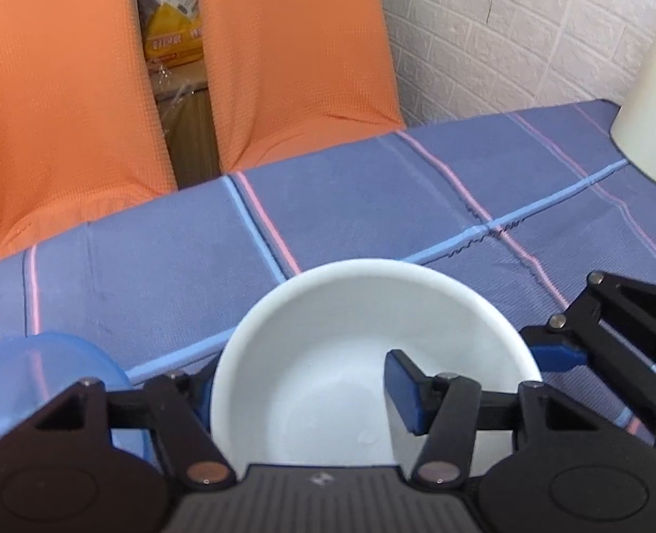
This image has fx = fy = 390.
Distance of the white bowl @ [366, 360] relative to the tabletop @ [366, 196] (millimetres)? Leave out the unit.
142

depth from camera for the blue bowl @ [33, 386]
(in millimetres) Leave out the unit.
157

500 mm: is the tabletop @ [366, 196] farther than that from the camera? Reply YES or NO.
NO

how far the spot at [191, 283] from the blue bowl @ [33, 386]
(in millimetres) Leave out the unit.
110

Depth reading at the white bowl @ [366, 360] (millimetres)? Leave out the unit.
153

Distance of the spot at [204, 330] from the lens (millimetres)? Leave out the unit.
193

